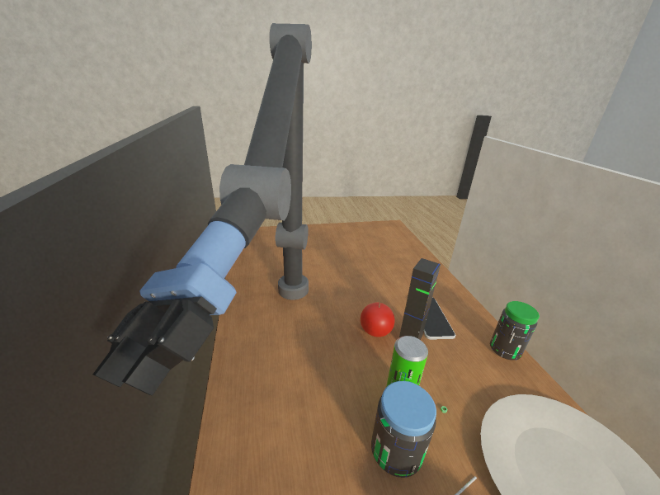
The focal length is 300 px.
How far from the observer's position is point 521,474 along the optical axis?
45.1 cm

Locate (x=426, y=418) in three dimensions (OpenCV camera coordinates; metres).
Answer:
(0.127, 0.226, 0.403)

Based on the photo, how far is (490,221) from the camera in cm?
117.2

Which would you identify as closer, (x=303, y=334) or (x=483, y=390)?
(x=483, y=390)

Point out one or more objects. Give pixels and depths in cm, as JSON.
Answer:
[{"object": "box", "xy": [419, 298], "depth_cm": 59.9}, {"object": "can", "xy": [407, 360], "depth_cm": 47.1}, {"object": "jar", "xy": [514, 330], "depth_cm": 60.4}]

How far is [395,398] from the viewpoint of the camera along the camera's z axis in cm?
42.6

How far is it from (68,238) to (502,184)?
1209mm

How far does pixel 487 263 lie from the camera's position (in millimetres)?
1205

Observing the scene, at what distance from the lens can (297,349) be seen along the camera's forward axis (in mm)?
647

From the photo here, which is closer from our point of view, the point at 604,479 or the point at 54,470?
the point at 54,470

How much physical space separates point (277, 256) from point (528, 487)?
76.8cm

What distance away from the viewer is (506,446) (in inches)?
18.93

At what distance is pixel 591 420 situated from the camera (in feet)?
1.692

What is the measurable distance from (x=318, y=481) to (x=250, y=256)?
65.4 cm

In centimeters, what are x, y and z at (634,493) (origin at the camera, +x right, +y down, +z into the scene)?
(43.1, 34.9, 43.2)

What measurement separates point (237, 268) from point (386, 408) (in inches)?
24.63

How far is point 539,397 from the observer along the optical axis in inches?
21.65

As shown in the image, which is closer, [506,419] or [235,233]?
[235,233]
